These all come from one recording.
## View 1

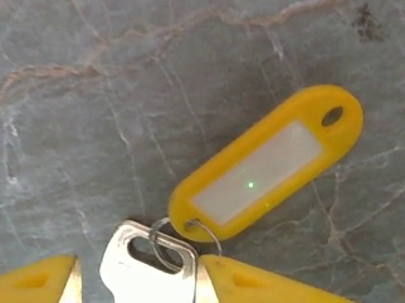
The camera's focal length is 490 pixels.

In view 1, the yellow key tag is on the right.
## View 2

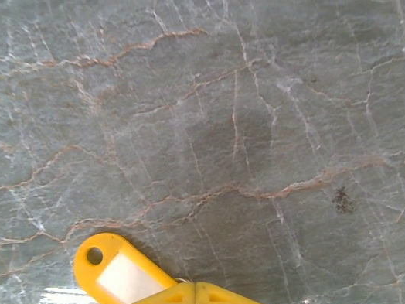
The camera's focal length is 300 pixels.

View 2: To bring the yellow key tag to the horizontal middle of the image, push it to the right.
